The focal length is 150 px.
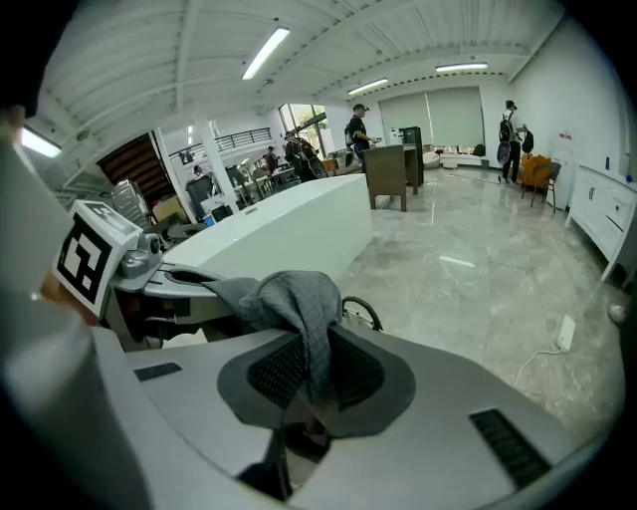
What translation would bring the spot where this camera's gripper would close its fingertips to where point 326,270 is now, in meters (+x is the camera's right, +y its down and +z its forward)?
(0.053, 0.081, 0.818)

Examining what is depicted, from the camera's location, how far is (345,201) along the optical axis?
3.058 feet

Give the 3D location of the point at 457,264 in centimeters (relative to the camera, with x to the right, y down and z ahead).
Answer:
(92.3, 10.5, 79.9)

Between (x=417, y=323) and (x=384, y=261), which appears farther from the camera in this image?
(x=384, y=261)

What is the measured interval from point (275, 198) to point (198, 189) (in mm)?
2738

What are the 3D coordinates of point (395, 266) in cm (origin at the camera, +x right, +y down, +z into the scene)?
(52.0, 12.1, 96.3)

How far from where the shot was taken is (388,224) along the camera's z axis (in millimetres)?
1467

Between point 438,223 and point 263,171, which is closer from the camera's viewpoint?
point 438,223

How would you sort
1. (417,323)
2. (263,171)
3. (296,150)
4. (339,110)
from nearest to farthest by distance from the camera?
(417,323) → (296,150) → (263,171) → (339,110)

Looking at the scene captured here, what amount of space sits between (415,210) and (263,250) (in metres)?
1.754

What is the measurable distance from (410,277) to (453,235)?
675 mm

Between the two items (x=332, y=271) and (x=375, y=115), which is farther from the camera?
(x=375, y=115)

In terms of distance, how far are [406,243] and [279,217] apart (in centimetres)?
102.4

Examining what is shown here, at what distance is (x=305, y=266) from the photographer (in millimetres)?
783

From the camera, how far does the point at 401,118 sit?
12.340 ft

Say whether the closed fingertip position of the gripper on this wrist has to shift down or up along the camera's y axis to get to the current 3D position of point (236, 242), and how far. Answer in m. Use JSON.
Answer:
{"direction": "up", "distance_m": 0.076}

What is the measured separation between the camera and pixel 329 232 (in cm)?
87.7

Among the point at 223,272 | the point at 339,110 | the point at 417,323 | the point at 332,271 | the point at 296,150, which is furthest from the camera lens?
the point at 339,110

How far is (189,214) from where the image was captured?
258.3 centimetres

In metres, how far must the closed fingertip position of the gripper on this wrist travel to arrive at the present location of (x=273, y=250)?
0.556

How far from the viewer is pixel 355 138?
2.393 m

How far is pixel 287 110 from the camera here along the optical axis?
5100 mm

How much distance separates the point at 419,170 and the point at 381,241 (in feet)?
6.784

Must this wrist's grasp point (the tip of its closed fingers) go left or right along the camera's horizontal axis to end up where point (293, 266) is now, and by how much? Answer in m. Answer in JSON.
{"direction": "left", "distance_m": 0.122}

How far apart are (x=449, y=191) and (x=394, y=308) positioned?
2.336m

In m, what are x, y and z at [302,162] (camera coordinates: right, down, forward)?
(-0.337, -1.655, 2.660)

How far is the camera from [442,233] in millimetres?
1104
